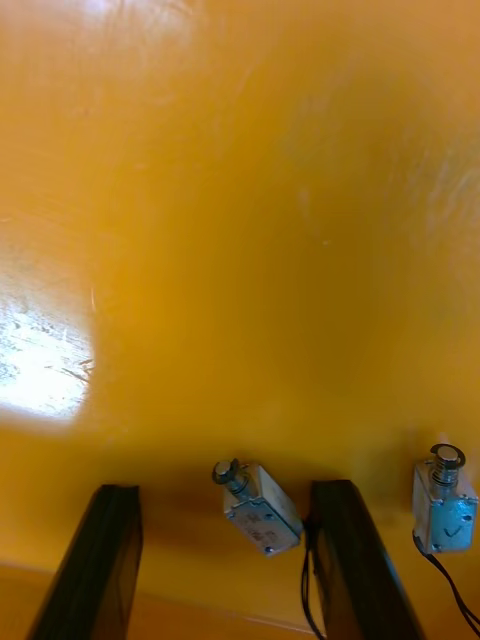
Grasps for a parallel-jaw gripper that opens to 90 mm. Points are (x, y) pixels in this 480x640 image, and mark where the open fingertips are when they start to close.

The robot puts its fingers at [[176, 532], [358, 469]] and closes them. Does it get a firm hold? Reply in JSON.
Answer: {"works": true}

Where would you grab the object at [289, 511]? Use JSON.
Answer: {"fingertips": [[199, 525], [318, 468]]}

